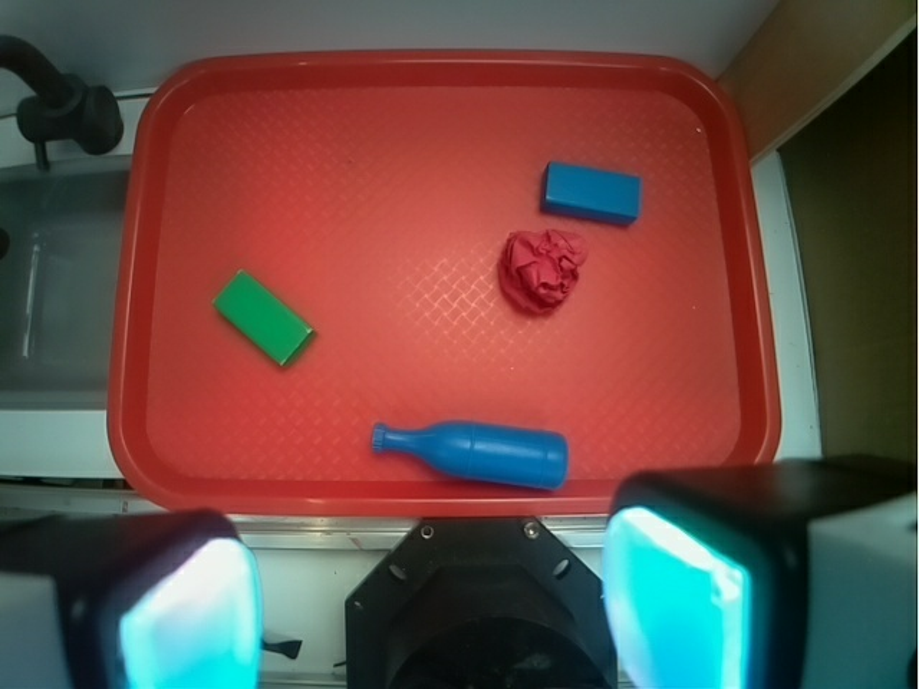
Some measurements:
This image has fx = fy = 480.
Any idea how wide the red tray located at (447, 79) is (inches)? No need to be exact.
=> Best guess: 16 inches.
